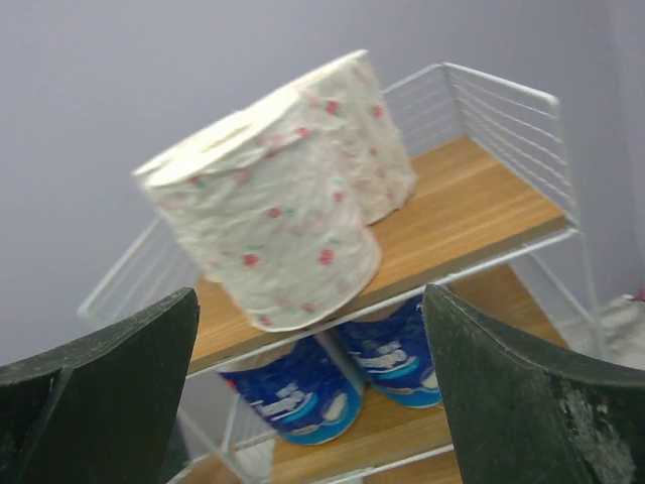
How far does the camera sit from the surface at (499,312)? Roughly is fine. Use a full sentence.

The z-distance from the camera to the surface at (499,312) is 394 mm.

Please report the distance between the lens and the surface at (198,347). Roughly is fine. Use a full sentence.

The surface at (198,347) is at a depth of 282 mm.

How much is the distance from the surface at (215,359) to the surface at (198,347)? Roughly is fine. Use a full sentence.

The distance separating the surface at (215,359) and the surface at (198,347) is roughly 20 mm.

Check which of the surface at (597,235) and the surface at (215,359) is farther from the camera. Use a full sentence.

For the surface at (597,235) versus the surface at (215,359), the deeper object is the surface at (597,235).

